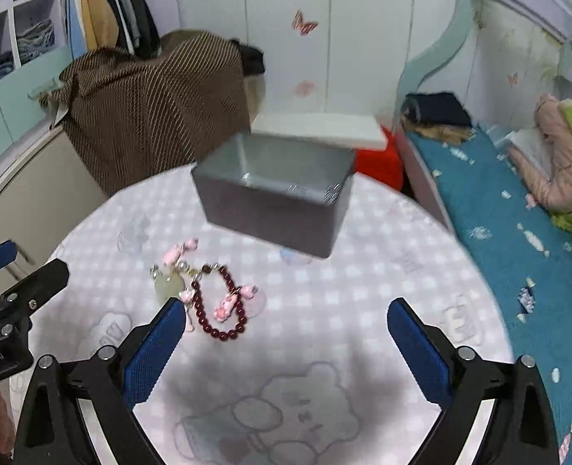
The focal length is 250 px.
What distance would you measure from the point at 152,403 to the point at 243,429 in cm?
7.7

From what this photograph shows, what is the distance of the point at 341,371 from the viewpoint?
0.549ft

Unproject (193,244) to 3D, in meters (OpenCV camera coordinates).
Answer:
(-0.096, 0.012, 0.252)

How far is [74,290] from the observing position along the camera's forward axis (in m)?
0.22

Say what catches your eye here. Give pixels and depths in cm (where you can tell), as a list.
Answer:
- teal sheet (513,230)
- lilac checked cloth (389,283): 21.6 cm
- open grey metal box (274,204): 21.2 cm
- dark red bead bracelet (221,311)
- pale green pendant (167,285): 22.0 cm

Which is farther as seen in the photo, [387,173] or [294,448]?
[387,173]

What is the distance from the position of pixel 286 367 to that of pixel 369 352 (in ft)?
0.21

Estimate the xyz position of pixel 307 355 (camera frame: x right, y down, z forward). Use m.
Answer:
(0.016, 0.094, 0.179)

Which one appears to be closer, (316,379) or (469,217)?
(316,379)

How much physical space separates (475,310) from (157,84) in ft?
2.40

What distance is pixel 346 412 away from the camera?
0.474ft

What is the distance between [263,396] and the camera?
0.16m

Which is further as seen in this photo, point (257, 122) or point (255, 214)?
point (257, 122)

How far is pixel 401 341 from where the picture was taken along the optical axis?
9.2 cm

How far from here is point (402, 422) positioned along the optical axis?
13.2 cm

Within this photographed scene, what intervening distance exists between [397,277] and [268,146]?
7.25 inches

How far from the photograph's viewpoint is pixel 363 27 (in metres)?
0.87

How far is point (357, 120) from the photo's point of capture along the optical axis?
117.5cm
